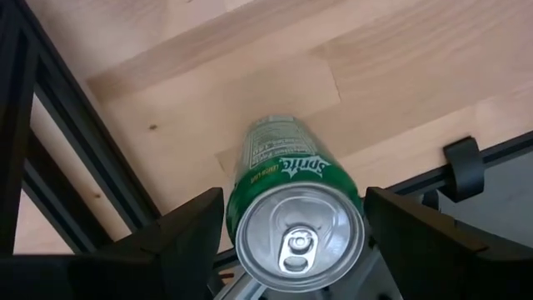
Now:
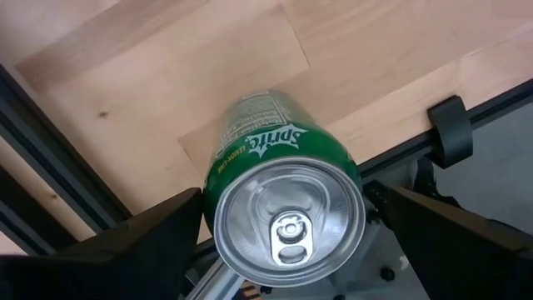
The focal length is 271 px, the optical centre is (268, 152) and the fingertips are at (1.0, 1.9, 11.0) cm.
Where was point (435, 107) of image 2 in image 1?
[451, 145]
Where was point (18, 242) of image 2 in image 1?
[66, 238]
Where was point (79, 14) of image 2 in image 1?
[145, 42]
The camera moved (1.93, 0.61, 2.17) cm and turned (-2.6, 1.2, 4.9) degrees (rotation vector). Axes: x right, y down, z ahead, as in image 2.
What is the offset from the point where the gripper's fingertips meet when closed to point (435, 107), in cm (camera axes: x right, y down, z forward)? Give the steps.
In image 1: (451, 145)
Lens distortion: small
With the camera's turn undone = (451, 145) rotated by (2.6, -1.2, -4.9) degrees = (442, 118)
Disparity in y = 118 − 107 = 11 px
Pixels from centre = 118 − 152 = -34 px
Depth = (focal length × move down − pixels from centre × move ahead) ÷ disparity = (271 × 0.61 − (-34) × 2.17) ÷ 11 = (165.31 − (-73.78)) ÷ 11 = 239.09 ÷ 11 = 21.7 cm
Right of the camera ≈ 13.5 cm
Down from the camera ≈ -3.7 cm
From the fingertips = (right, down, depth) − fingertips = (13.5, -3.7, 21.7) − (1.0, 1.9, 11.0) = (12.5, -5.6, 10.7) cm
Between the fingers? no
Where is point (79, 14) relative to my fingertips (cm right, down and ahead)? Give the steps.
In image 1: (145, 42)
Lens distortion: small
With the camera's turn undone = (145, 42) rotated by (2.6, -1.2, -4.9) degrees = (126, 38)
Disparity in x = 126 − 79 = 47 px
Pixels from centre = 126 − 268 = -142 px
Depth = (focal length × move right − pixels from centre × move ahead) ÷ disparity = (271 × 1.93 − (-142) × 2.17) ÷ 47 = (523.03 − (-308.14)) ÷ 47 = 831.17 ÷ 47 = 17.7 cm
Right of the camera ≈ -12.6 cm
Down from the camera ≈ -9.1 cm
From the fingertips = (right, down, depth) − fingertips = (-12.6, -9.1, 17.7) − (1.0, 1.9, 11.0) = (-13.6, -11.0, 6.7) cm
Between the fingers? no
